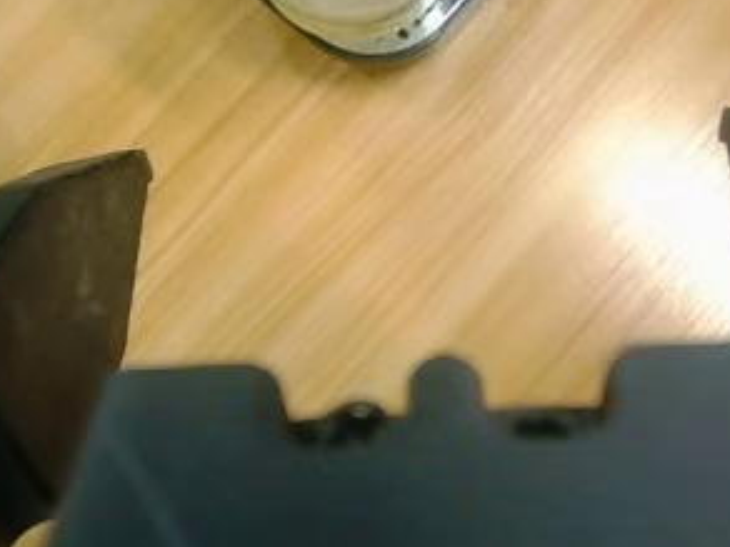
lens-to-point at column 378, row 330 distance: 0.252 metres
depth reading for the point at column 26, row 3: 0.265 metres
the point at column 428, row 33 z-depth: 0.232 metres
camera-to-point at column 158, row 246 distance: 0.258 metres
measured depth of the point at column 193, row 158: 0.259 metres
